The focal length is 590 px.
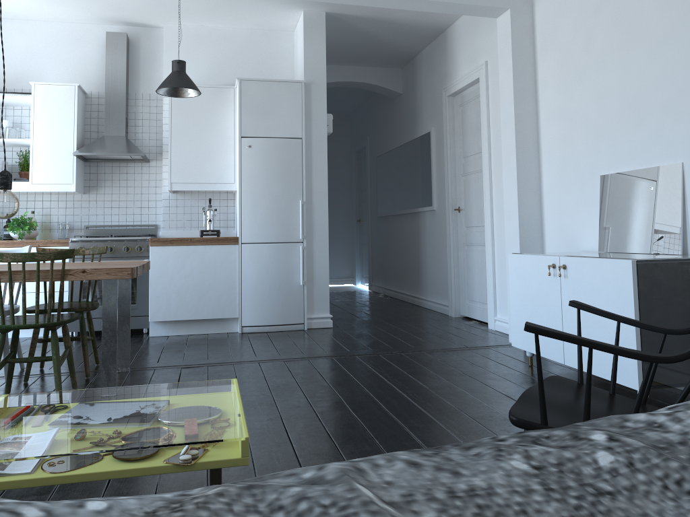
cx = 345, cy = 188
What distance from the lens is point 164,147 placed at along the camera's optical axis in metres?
6.07

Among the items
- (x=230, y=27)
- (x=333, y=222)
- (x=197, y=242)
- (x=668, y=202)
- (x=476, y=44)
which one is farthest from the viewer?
(x=333, y=222)

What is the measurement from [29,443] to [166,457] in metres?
6.15

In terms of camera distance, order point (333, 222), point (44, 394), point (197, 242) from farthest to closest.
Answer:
1. point (333, 222)
2. point (197, 242)
3. point (44, 394)

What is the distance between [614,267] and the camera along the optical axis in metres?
2.95

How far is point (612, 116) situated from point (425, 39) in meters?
3.33

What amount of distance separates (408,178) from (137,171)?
10.9ft

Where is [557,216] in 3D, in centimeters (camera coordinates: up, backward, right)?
(-21, -441, 158)

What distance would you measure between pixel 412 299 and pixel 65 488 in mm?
5691

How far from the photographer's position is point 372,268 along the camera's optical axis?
9.35 metres

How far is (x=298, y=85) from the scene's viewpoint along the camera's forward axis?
5715 millimetres

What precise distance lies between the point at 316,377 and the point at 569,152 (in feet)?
7.78

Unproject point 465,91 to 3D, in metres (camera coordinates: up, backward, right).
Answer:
(0.99, -6.13, 1.24)

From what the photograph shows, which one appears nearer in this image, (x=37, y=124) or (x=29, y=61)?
(x=37, y=124)

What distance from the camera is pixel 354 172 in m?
10.5

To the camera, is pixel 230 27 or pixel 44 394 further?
pixel 230 27

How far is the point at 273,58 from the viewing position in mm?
6398

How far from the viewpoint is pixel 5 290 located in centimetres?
406

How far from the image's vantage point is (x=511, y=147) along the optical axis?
184 inches

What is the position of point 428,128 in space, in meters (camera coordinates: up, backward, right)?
(0.71, -7.01, 0.98)

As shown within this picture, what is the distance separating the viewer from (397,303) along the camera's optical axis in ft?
24.6

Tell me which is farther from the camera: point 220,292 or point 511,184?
point 220,292

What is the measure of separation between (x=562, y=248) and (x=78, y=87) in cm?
462
